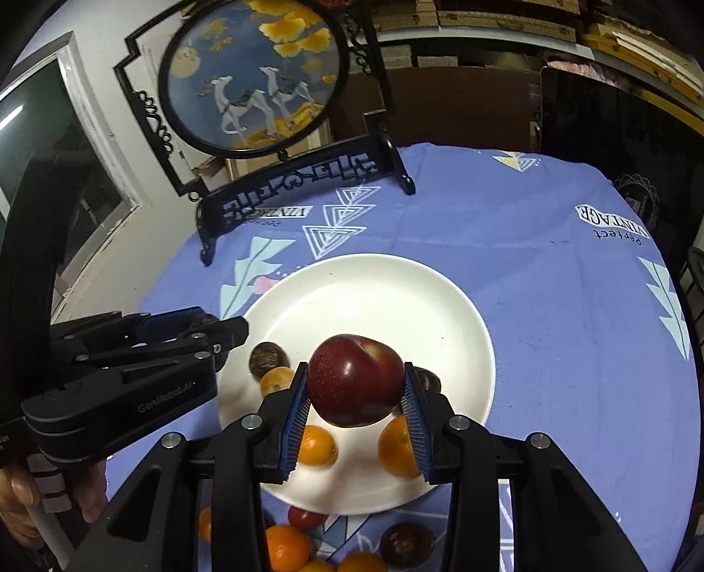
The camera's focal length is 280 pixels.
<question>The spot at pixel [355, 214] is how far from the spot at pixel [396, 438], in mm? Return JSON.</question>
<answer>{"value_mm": 343}</answer>
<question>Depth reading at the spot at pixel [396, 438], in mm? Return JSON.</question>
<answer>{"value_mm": 168}</answer>
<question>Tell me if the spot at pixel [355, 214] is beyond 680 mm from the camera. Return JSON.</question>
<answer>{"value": false}</answer>
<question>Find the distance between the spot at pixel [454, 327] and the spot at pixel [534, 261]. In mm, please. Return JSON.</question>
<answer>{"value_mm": 147}</answer>
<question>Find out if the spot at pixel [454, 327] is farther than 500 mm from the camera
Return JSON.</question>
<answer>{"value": false}</answer>
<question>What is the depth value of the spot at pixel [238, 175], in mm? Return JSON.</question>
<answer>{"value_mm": 1352}</answer>
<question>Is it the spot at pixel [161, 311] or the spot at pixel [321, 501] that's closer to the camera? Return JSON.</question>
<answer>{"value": "spot at pixel [321, 501]"}</answer>
